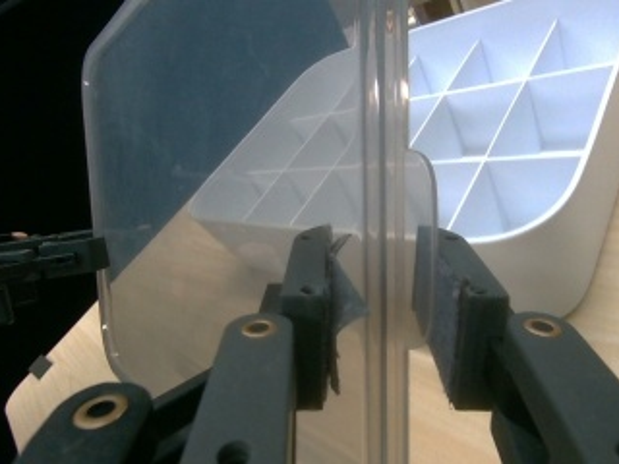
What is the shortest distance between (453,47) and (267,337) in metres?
0.372

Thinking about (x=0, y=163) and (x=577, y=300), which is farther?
(x=0, y=163)

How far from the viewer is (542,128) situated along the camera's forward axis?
289 mm

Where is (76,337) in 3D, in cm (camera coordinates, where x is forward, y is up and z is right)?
(51.2, -12.5, -27.4)

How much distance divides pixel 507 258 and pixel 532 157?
72 mm

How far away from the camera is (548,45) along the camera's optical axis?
0.974 feet

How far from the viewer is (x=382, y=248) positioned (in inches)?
3.25

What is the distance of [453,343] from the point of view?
0.076 metres

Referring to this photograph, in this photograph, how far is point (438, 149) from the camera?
0.323 m

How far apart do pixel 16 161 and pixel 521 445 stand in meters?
1.137

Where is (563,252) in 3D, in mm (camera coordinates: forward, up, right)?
(183, -9, 115)

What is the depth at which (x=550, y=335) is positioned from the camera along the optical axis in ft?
0.219

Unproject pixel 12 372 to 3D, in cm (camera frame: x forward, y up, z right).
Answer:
(109.0, -35.0, -73.8)

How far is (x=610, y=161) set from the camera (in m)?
0.206

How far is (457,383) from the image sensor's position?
76 mm

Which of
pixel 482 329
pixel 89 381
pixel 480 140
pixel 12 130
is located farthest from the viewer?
pixel 12 130

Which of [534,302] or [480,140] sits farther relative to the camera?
[480,140]

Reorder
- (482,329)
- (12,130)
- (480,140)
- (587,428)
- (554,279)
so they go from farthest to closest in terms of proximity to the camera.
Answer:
(12,130)
(480,140)
(554,279)
(482,329)
(587,428)

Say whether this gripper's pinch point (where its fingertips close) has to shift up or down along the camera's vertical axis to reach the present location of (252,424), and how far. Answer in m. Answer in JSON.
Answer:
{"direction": "down", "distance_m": 0.017}

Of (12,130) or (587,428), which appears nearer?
(587,428)

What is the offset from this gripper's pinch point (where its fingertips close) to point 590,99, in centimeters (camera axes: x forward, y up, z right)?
(14.5, 9.1, 16.4)

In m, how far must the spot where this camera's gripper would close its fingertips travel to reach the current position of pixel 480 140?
0.253

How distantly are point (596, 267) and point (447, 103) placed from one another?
16.2cm

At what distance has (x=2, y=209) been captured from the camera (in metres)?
0.973

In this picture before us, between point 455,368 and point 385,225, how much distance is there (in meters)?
0.030

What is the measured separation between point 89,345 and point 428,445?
408mm

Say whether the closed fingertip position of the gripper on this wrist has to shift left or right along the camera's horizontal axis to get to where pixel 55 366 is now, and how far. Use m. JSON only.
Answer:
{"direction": "left", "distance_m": 0.303}
